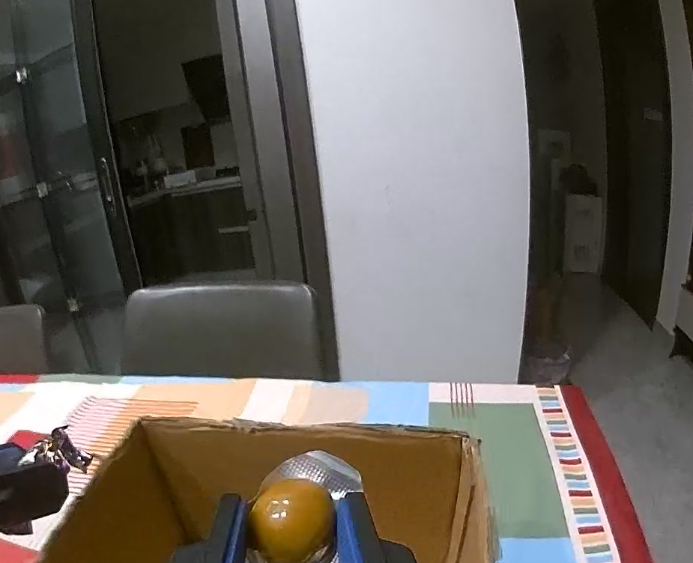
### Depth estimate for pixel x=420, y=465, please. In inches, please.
10.7 inches

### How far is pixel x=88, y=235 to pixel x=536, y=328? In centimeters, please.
187.5 centimeters

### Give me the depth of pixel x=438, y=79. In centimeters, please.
115.9 centimeters

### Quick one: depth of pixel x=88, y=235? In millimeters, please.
1576 millimeters

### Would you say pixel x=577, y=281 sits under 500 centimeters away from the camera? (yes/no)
Yes

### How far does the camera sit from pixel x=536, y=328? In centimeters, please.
191.1 centimeters

